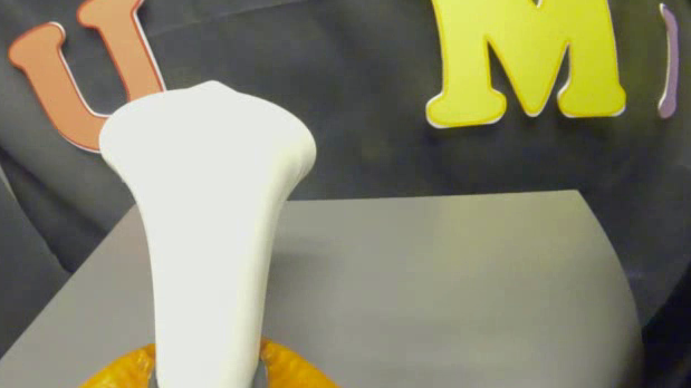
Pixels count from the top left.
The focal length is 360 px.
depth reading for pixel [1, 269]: 434 millimetres
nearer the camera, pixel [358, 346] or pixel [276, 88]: Pixel [358, 346]
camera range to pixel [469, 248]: 292 millimetres
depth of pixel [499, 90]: 442 millimetres
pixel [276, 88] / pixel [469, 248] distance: 349 millimetres
